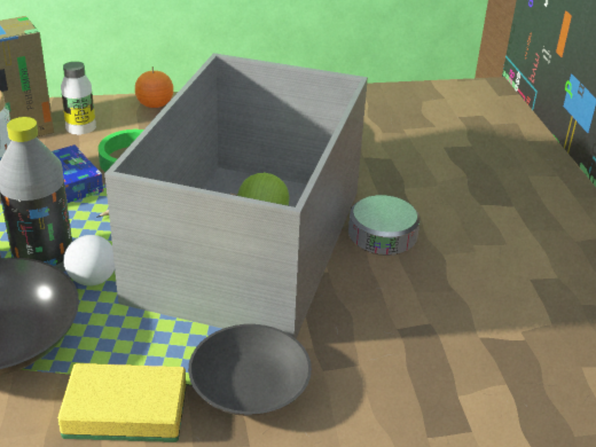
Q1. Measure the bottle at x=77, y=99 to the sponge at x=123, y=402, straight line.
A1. About 55.3 cm

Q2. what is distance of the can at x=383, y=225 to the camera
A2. About 100.7 cm

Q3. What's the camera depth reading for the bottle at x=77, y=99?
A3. About 118.5 cm

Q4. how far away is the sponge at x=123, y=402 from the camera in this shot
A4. About 77.8 cm

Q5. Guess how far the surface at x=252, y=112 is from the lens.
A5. About 108.6 cm

